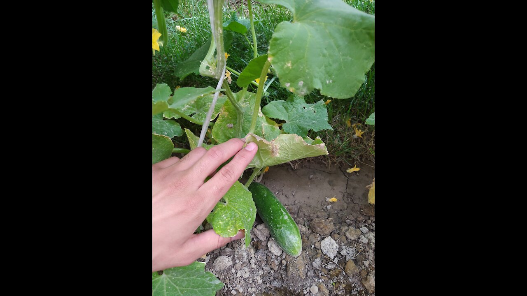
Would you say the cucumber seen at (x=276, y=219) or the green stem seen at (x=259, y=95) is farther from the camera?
The cucumber, it's more distant.
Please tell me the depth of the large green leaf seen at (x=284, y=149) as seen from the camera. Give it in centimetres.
Maybe 56.9 centimetres.
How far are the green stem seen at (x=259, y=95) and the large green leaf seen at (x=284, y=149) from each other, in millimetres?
Approximately 85 millimetres.
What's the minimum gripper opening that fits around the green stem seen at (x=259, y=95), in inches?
0.3 inches, roughly.
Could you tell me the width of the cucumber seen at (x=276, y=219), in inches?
It's about 1.5 inches across.
